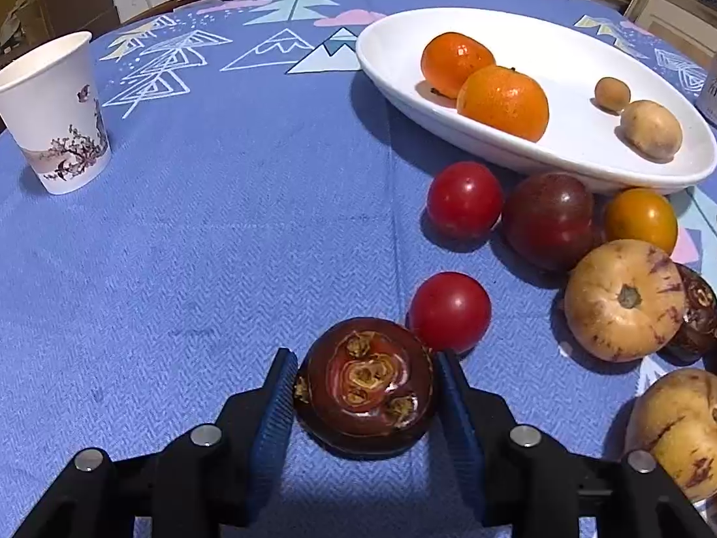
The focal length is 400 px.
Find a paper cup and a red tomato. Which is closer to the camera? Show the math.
Paper cup: pixel (45, 94), depth ≈ 14.6 cm
Red tomato: pixel (452, 303), depth ≈ 12.1 cm
Depths: 12.1 < 14.6
Closer: red tomato
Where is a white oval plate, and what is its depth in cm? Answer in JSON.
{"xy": [582, 142], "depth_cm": 21.1}
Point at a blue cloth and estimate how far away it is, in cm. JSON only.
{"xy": [252, 212], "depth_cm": 17.9}
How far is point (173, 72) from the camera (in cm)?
29.6
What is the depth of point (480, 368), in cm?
13.0
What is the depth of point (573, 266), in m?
0.14
